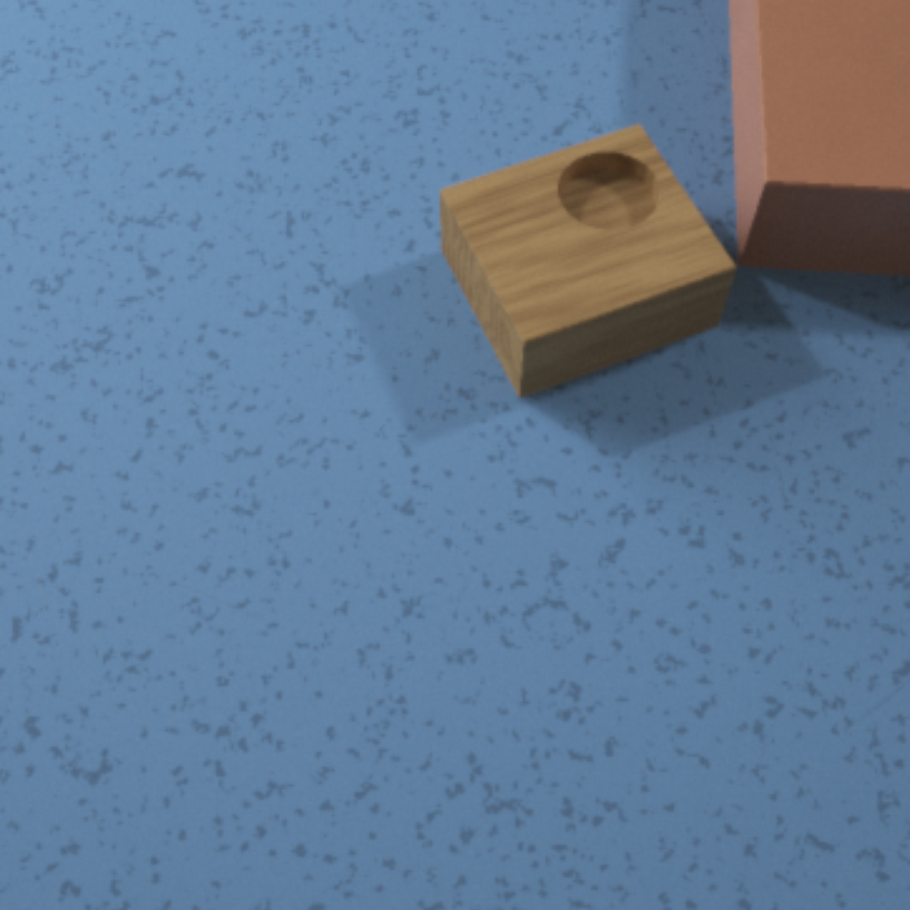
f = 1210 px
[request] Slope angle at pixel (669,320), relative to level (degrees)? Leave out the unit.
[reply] 90
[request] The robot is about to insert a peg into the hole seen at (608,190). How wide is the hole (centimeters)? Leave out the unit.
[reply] 3.3
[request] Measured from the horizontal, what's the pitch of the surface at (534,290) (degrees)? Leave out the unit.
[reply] 0
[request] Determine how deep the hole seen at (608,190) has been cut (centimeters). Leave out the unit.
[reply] 0.9
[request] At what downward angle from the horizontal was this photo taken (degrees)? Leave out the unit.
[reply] 61
